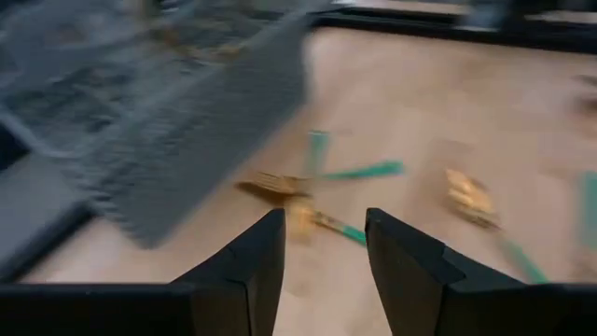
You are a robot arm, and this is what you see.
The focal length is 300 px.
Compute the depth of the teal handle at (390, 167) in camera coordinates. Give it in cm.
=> 33.9 centimeters
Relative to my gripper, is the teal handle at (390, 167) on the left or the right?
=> Right
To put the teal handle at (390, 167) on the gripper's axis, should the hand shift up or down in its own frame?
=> Down
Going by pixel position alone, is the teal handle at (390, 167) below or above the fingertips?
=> Above
